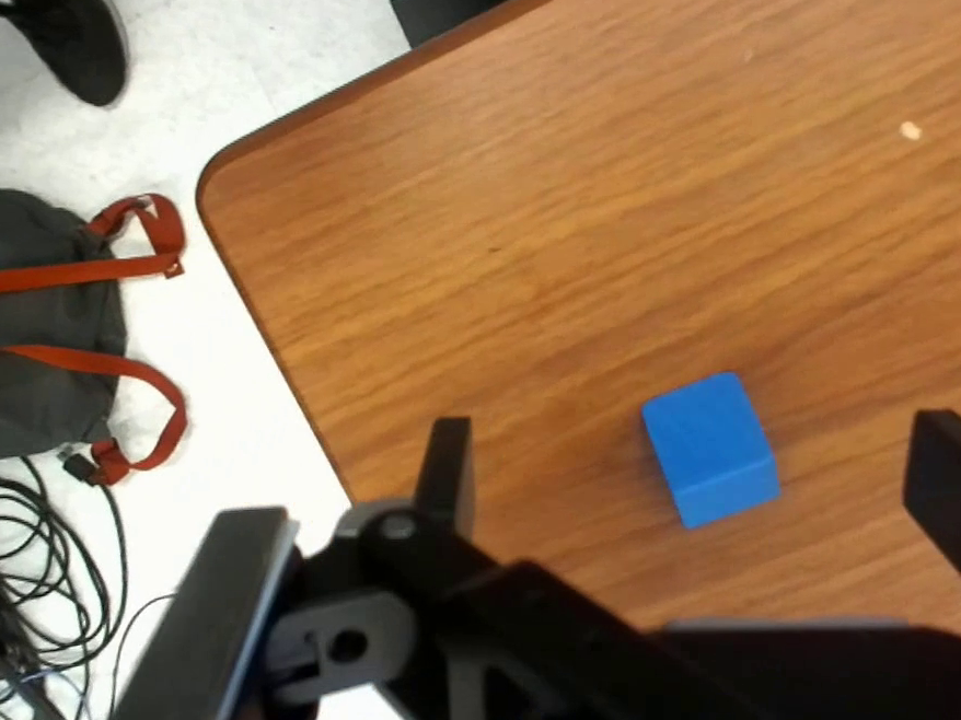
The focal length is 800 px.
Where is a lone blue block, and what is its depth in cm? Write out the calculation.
Location: (710, 442)
Edge pixels: (687, 386), (737, 513)
Apparent span = √((737 - 687)² + (513 - 386)²) = 136 px
Actual span ≈ 3.7 cm
Distance = focal length · actual span / apparent span = 800 · 3.7 / 136 = 21.8 cm
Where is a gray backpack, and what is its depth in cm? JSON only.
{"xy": [26, 318], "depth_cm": 90.2}
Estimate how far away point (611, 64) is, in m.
0.211
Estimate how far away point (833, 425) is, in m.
0.229
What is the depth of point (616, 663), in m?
0.081
